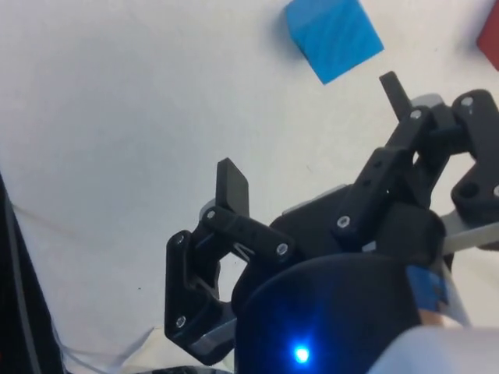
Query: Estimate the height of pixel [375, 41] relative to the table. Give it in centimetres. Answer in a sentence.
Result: It's 5.4 cm up.
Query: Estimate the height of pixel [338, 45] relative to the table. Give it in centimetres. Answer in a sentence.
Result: It's 5.3 cm up.
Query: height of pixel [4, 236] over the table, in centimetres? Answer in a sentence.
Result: Its height is 2.5 cm.
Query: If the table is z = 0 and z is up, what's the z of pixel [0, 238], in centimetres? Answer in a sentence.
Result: It's 2.7 cm up.
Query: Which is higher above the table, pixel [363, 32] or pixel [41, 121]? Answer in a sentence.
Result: Pixel [363, 32] is higher.
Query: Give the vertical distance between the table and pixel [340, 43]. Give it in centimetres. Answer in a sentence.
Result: It's 5.3 cm up.
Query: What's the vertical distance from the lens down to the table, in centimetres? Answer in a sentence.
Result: The camera is at 37.0 cm.
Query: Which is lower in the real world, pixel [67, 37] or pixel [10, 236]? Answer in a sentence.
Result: Pixel [67, 37] is lower.
